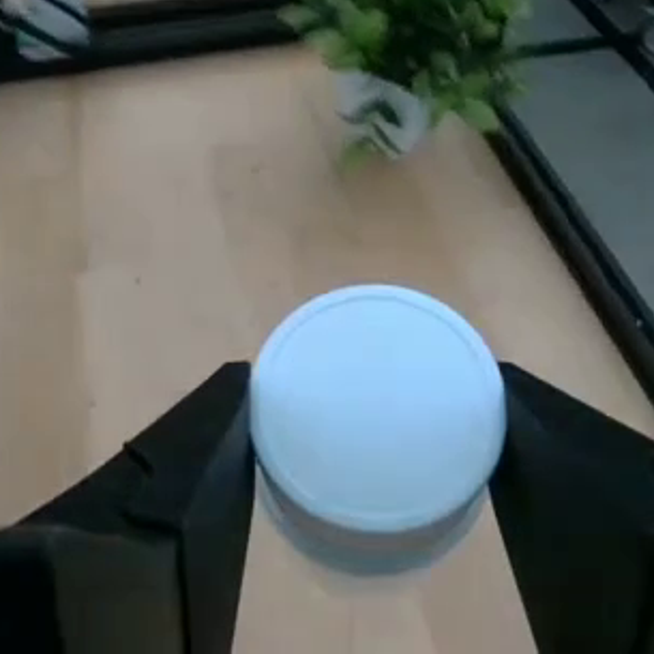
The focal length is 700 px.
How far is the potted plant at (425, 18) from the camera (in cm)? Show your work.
Physical size ≈ 12.9 cm
Edge pixels: (305, 39), (527, 2)
Size in the image = √((527 − 305)² + (39 − 2)²) = 225 px
Distance = focal length × physical size ÷ size in the image = 700 × 12.9 ÷ 225 = 40.1 cm
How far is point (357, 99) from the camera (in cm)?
44.5
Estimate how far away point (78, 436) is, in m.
0.360
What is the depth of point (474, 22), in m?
0.407
